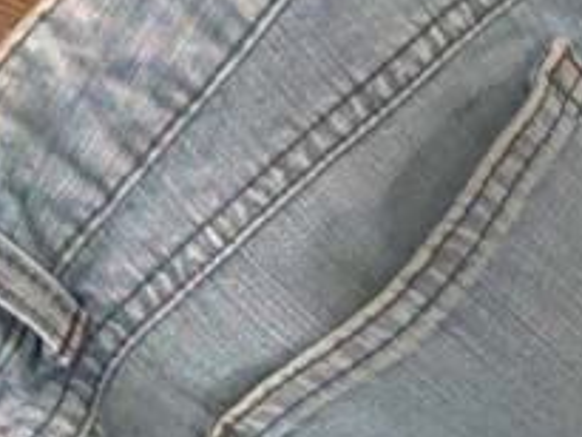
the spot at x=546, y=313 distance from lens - 23.5 cm
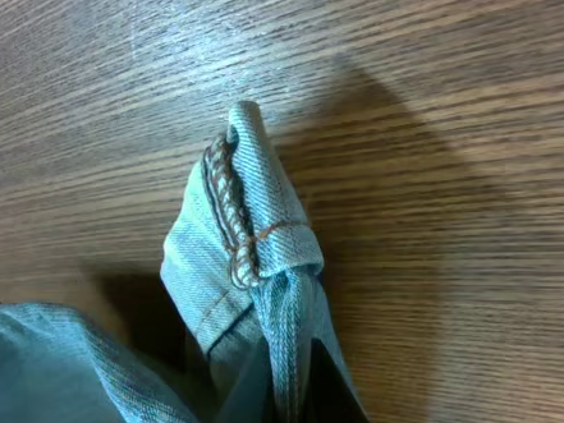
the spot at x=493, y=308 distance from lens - 10.4 cm
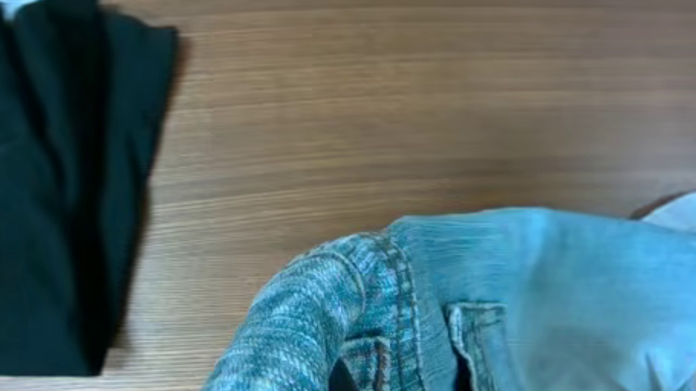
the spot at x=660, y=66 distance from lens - 41.4 cm
